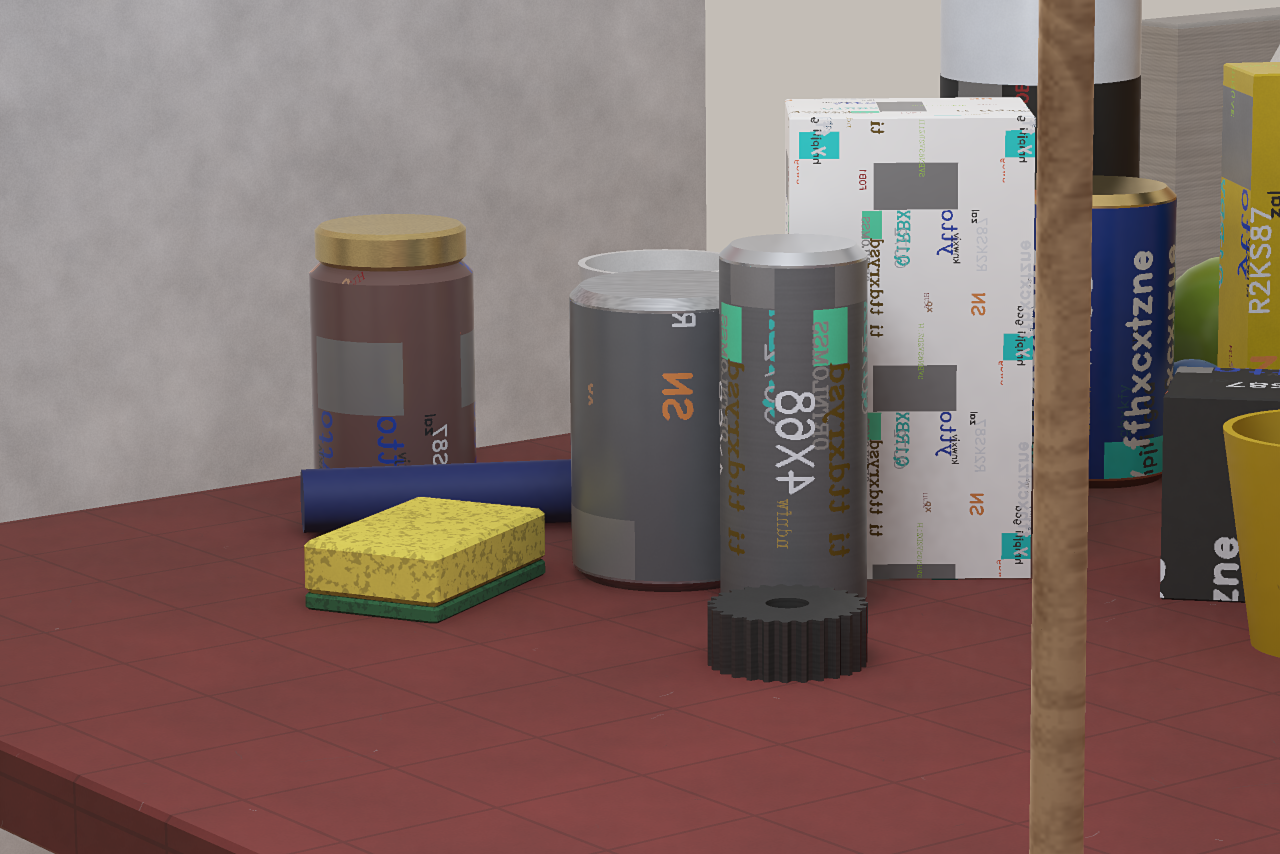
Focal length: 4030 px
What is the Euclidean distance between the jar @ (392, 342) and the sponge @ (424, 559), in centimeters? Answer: The direct distance between the jar @ (392, 342) and the sponge @ (424, 559) works out to 21cm.
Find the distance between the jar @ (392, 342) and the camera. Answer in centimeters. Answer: The estimated depth of the jar @ (392, 342) from the camera is 163cm.
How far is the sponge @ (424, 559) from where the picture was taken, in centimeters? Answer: The sponge @ (424, 559) sits 144cm from the camera.
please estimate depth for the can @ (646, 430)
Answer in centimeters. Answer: Relative to the camera, the can @ (646, 430) sits at a depth of 148cm.
